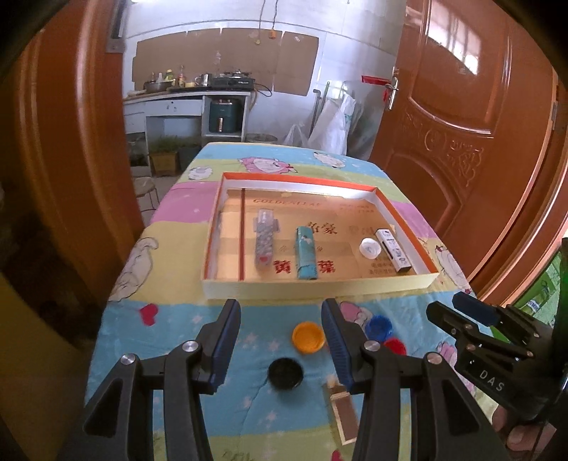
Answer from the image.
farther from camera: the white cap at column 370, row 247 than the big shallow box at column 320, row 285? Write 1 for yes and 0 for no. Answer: 1
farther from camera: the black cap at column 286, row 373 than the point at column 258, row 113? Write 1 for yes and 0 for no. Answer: 0
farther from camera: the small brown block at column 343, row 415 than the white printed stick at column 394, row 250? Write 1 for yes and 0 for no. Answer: 0
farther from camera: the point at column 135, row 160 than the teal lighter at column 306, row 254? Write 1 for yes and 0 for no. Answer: 1
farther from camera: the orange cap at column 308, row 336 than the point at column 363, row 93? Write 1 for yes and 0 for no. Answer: 0
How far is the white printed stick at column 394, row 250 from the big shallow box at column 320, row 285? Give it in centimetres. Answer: 15 centimetres.
